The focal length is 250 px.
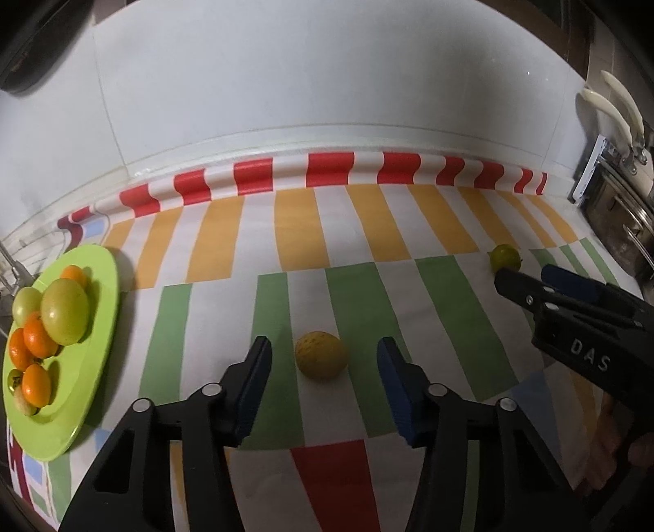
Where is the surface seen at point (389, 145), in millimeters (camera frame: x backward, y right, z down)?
(-232, 69, -139)

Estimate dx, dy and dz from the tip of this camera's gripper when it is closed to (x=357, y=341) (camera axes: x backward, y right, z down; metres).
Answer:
(-0.014, 0.020, 0.002)

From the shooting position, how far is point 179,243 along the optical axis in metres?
0.198

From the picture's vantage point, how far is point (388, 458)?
101 mm

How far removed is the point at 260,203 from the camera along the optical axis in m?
0.230

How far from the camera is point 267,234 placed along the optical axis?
202 millimetres

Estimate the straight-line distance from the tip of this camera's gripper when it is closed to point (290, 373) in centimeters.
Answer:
2.6

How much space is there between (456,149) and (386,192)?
11.4 centimetres

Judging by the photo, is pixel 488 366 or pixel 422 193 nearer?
pixel 488 366

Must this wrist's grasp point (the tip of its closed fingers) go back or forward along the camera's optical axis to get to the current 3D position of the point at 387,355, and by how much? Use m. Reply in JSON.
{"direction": "back", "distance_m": 0.033}

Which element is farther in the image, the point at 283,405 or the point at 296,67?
the point at 296,67

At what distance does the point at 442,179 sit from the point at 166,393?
328mm

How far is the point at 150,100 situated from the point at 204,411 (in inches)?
10.49

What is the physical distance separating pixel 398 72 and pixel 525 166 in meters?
0.238

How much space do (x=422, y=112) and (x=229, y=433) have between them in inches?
11.92

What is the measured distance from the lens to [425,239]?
0.201 metres

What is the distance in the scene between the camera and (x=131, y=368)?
0.124m

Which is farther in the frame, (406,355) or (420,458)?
(406,355)

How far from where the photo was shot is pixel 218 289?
168 mm

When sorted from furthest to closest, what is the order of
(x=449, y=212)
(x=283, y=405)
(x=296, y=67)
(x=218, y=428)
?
(x=449, y=212)
(x=296, y=67)
(x=283, y=405)
(x=218, y=428)

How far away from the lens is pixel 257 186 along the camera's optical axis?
0.236 meters

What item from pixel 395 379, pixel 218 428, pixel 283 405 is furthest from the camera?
pixel 283 405

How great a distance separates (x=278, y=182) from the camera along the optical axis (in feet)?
0.775

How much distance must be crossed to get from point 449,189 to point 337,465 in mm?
289

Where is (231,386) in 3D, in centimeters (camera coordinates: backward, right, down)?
(-7.7, -3.2, 3.7)

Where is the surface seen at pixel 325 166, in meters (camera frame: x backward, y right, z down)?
(-0.228, 0.002, -0.108)

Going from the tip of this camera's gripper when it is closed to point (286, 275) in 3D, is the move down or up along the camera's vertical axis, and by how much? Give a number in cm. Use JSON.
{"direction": "up", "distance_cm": 3.7}
